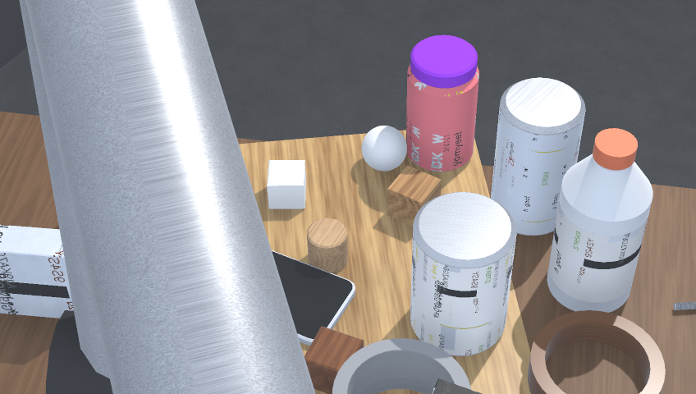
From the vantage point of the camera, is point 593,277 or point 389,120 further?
point 389,120

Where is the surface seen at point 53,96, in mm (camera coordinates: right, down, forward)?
(-117, -40, 467)

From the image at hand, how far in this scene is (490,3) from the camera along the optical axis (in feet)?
8.665

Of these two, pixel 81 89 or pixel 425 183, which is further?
pixel 425 183

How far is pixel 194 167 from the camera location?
43.2cm

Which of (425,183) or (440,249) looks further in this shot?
(425,183)

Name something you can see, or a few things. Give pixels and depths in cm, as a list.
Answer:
- cube (286,184): 98.7 cm

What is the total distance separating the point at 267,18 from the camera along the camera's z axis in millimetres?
2619

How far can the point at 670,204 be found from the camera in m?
1.004

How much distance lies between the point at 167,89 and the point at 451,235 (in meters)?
0.418

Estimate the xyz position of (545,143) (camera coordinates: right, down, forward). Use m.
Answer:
(0.151, -0.041, 0.902)

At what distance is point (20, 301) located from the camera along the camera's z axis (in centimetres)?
92.0

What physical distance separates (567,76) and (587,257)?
5.356 ft

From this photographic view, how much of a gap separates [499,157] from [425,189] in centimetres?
7.0

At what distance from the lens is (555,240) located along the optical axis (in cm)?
90.6

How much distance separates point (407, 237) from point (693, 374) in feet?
0.829

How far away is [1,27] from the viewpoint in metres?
0.932

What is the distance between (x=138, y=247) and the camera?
1.366 feet
